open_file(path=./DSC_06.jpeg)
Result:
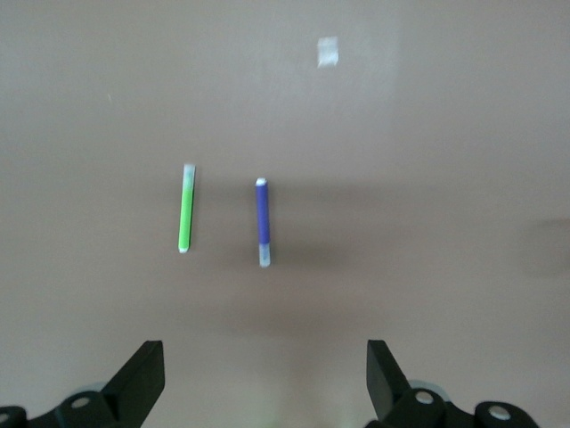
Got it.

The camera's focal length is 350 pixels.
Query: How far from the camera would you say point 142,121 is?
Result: 48.1 centimeters
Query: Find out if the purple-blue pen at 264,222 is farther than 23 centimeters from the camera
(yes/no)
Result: yes
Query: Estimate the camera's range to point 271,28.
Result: 44.3 centimeters
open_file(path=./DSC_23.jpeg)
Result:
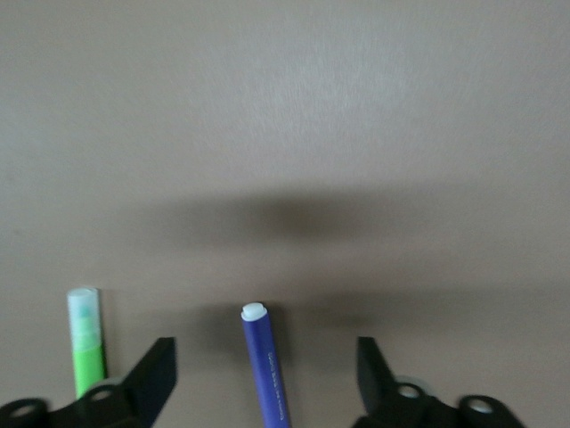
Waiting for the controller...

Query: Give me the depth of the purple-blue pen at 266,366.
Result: 19.9 centimeters
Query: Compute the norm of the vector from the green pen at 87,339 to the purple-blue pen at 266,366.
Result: 11.1 centimeters
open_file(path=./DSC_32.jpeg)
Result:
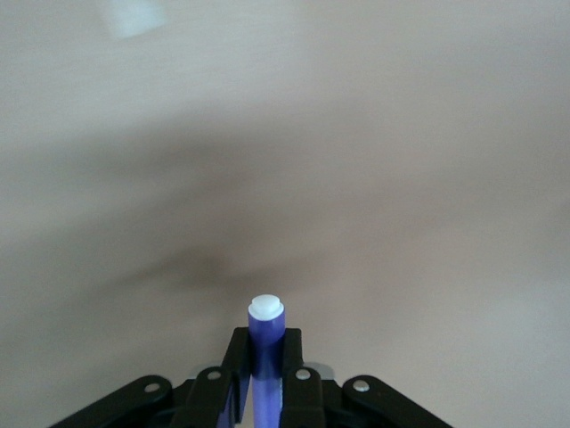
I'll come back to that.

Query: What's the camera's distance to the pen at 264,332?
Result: 14.5 centimeters
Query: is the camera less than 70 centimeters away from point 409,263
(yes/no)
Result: yes
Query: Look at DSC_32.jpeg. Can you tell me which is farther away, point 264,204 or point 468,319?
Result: point 468,319
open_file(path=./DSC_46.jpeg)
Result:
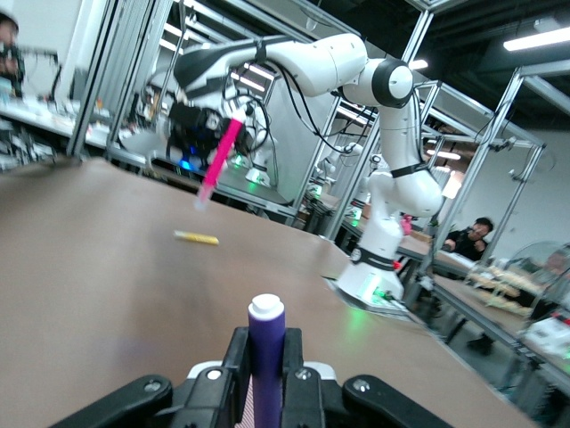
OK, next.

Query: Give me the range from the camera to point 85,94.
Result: 127.5 centimeters
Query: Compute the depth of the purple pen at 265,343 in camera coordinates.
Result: 14.7 centimeters
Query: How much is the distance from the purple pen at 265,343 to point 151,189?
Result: 141.8 centimeters
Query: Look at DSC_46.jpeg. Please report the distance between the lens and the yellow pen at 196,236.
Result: 104.3 centimeters
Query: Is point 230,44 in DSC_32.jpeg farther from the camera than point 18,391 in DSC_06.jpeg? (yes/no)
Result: no
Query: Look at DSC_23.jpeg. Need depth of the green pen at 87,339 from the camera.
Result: 20.8 centimeters
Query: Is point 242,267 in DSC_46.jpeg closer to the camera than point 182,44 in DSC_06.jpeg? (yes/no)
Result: no
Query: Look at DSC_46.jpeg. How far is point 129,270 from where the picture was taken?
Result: 68.7 centimeters
